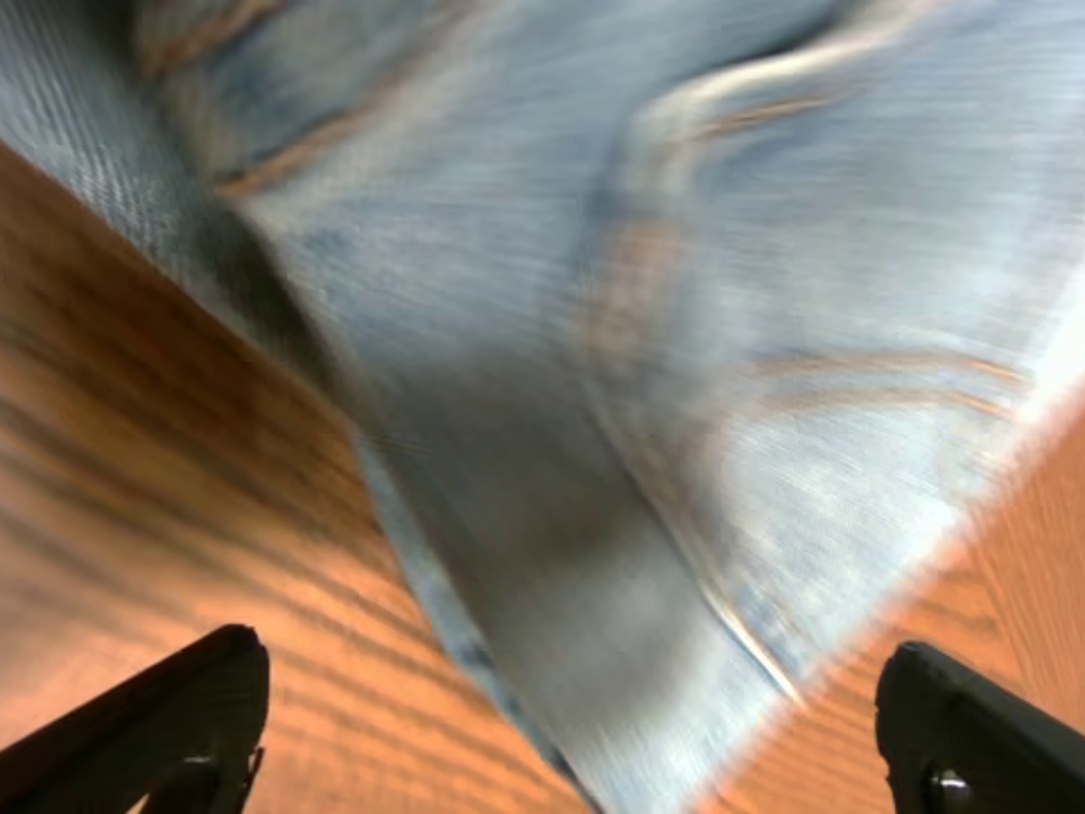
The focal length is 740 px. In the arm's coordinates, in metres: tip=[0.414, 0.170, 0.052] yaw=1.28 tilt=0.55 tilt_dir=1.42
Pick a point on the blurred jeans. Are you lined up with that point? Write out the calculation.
Blurred jeans: at (713, 340)
Going straight down, the gripper lands at: (415, 484)
Error right in the image ~ 0.071 m
Error up in the image ~ 0.019 m
Image right, in the arm's axes = (cos(yaw), sin(yaw)) = (cos(1.28), sin(1.28)) = (0.287, 0.958)
Image up, in the arm's axes = (-sin(yaw), cos(yaw)) = (-0.958, 0.287)
Move = error right * image right + error up * image up = 0.071 * (0.287, 0.958) + 0.019 * (-0.958, 0.287) = (0.002, 0.073) m
Target = tip + move = (0.414, 0.170) + (0.002, 0.073) = (0.416, 0.243) m
Distance to move = sqrt(0.002**2 + 0.073**2) = 0.073 m
Lined up (within 0.02 m)? 0.073 >= 0.02, so no
